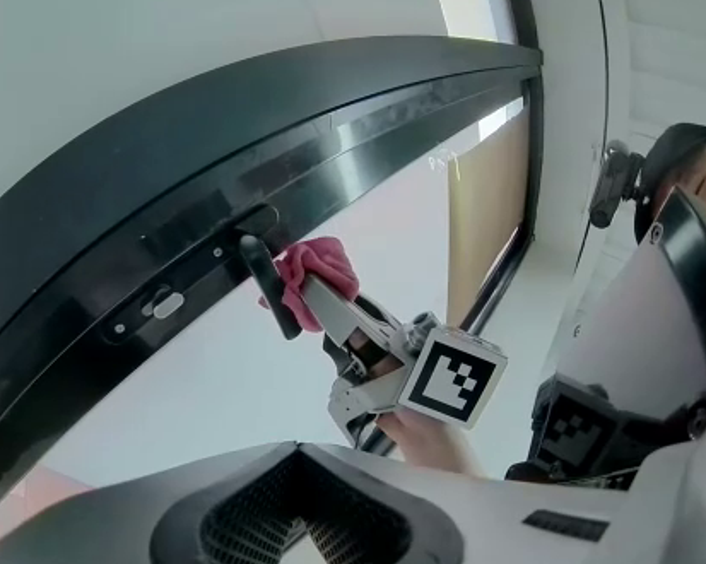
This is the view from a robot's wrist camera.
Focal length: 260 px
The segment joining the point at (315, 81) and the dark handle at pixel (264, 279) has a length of 0.204 m.
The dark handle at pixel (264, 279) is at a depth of 0.245 m.
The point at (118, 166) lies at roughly 0.131 m from the camera.
